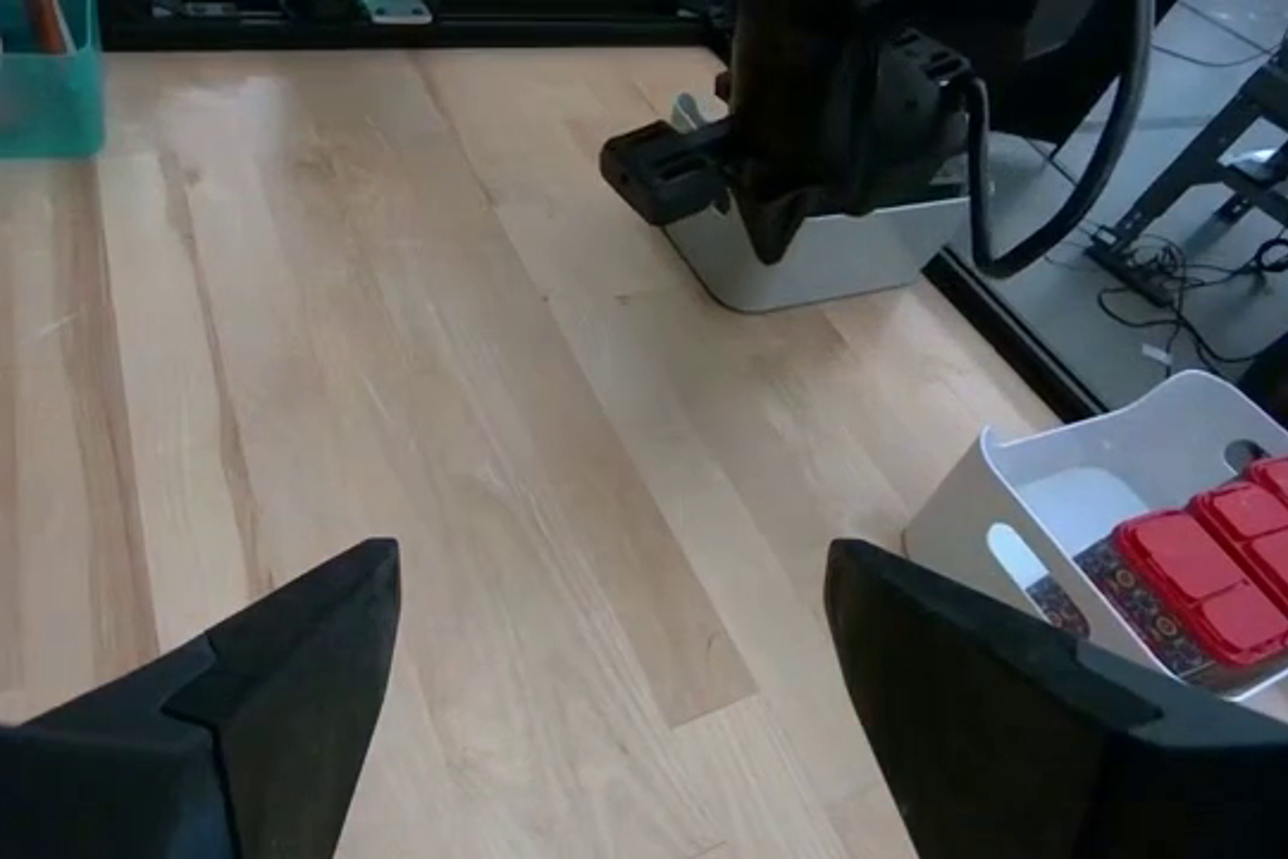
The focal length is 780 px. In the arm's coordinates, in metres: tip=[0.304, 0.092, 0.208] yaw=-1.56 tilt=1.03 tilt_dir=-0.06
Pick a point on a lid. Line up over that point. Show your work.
Lid: at (1165, 545)
Going straight down, the gripper lands at: (500, 857)
Error right in the image ≈ 0.276 m
Error up in the image ≈ 0.113 m
Image right, in the arm's axes = (cos(yaw), sin(yaw)) = (cos(-1.56), sin(-1.56)) = (0.011, -1.000)
Image up, in the arm's axes = (-sin(yaw), cos(yaw)) = (1.000, 0.011)
Move = error right × image right + error up × image up = 0.276 × (0.011, -1.000) + 0.113 × (1.000, 0.011) = (0.116, -0.275) m
Goal = tip + move = (0.304, 0.092) + (0.116, -0.275) = (0.420, -0.183) m
Distance to move = √(0.116² + (-0.275)²) = 0.298 m
Lined up before the move (within 0.02 m)? 0.298 ≥ 0.02, so no
